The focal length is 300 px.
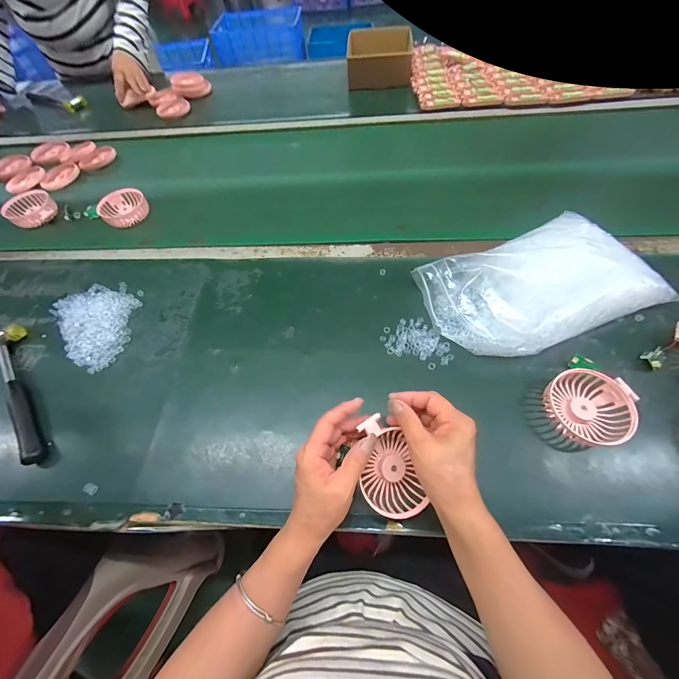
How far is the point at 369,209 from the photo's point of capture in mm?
620

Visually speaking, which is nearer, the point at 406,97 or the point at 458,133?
the point at 458,133

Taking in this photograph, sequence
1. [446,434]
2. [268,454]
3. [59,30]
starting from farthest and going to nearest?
[59,30] > [268,454] > [446,434]

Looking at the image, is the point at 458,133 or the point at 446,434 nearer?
the point at 446,434

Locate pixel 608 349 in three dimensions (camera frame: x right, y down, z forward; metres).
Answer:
(0.374, 0.014, 0.419)

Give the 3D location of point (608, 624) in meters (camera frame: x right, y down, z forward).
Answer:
(0.424, 0.451, 0.475)

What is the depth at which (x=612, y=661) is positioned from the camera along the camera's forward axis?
0.47 metres

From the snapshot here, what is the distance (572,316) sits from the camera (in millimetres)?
397

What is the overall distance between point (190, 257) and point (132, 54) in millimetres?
867

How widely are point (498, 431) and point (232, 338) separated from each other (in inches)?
15.28

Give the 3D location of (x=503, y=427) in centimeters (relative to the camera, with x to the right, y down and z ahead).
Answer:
(20.9, 11.2, 38.3)

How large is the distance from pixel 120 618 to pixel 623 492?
130.8 cm

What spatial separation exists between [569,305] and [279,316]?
0.40m

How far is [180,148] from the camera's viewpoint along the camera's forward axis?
2.562 ft

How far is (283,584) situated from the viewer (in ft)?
0.91

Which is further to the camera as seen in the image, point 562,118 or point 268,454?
point 562,118

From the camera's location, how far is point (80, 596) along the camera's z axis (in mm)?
527

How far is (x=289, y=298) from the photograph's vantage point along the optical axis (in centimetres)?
48.1

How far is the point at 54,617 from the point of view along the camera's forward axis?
0.50m

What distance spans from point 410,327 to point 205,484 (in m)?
0.34

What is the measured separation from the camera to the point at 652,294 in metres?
0.41

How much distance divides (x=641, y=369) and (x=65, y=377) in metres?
0.81

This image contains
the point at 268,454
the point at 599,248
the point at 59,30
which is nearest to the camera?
the point at 268,454
